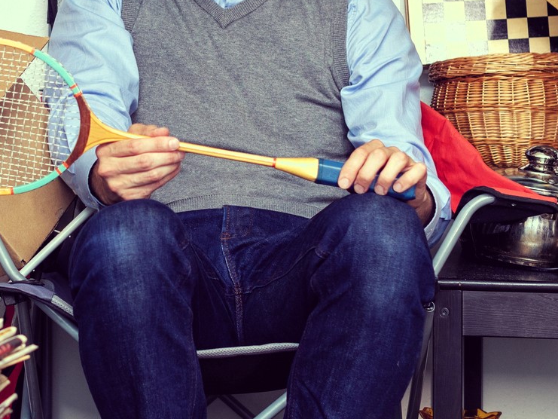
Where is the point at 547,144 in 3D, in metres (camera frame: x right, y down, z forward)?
(0.49, -0.12, 2.52)

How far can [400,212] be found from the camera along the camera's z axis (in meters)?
1.95

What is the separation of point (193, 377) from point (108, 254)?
0.21m

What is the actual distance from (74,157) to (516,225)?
0.75m

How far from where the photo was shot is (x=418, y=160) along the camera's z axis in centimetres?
217

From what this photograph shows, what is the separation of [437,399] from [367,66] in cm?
58

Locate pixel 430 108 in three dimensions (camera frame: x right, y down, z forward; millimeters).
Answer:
(263, -178, 2408)

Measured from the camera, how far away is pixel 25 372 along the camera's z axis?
6.79 feet

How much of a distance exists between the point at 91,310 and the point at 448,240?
1.83ft

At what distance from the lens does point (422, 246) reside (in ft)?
6.37

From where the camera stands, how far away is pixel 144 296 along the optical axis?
1853 millimetres

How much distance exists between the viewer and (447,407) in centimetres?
211

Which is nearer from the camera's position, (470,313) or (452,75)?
(470,313)

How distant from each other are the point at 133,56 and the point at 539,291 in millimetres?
768

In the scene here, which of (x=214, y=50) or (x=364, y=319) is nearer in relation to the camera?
(x=364, y=319)

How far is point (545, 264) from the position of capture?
2.23 meters

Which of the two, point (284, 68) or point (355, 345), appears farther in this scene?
point (284, 68)

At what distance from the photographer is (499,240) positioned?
2272mm

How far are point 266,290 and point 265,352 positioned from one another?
0.11 m

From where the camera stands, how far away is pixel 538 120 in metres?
2.51

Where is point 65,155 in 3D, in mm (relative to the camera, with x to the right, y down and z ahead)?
(-310, -78, 1955)
